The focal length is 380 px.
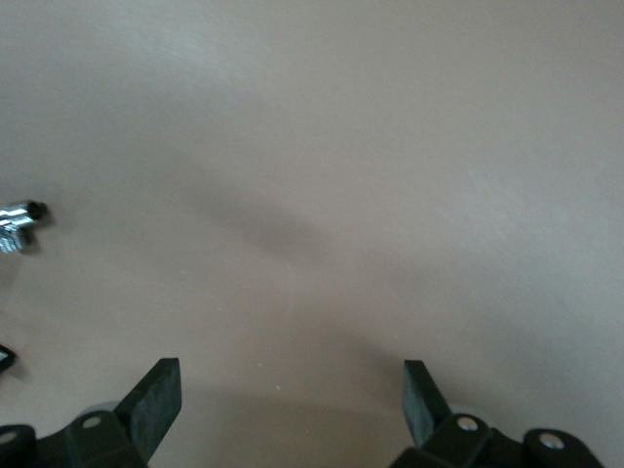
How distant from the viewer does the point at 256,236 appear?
0.299 meters

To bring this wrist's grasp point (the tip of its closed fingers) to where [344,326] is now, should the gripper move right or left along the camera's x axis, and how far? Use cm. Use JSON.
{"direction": "right", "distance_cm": 3.4}

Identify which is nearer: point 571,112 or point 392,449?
point 571,112

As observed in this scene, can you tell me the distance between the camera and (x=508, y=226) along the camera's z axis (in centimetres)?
28.2

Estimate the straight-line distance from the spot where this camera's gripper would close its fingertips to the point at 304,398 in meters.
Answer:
0.176

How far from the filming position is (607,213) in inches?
10.78

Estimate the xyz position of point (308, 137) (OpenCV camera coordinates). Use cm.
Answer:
(-0.5, -7.5, 28.1)

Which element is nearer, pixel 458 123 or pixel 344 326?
pixel 458 123

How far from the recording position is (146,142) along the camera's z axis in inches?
11.51

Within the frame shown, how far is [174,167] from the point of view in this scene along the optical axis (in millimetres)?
294

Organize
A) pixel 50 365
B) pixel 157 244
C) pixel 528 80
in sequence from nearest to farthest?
pixel 528 80, pixel 157 244, pixel 50 365

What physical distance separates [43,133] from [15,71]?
4.8 cm

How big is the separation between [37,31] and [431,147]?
0.308m

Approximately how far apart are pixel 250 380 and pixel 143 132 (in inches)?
8.71

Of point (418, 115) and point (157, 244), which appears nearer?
point (418, 115)

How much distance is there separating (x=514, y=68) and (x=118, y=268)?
34.0cm

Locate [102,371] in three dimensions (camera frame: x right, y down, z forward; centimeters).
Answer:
(-19.0, 12.0, 33.5)

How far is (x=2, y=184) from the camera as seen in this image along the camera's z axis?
30.9 centimetres

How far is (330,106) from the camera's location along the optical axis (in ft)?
0.905

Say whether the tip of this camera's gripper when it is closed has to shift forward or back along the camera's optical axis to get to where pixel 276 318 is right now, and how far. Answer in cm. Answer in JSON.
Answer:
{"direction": "forward", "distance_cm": 14.7}

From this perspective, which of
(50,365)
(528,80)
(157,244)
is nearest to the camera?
(528,80)

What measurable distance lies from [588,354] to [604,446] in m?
0.083

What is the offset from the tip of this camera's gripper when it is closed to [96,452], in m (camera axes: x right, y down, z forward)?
(-0.042, -0.011, -0.075)

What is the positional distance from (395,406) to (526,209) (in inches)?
7.49

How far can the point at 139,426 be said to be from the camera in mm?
118

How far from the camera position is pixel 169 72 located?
0.281 meters

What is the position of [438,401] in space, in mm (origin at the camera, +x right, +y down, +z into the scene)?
(39, 51, 118)
